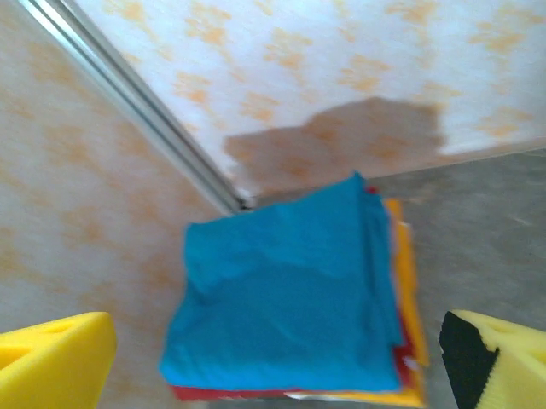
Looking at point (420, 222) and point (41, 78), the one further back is point (420, 222).
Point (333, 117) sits 0.453 m from the camera.
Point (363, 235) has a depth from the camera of 0.316 m.
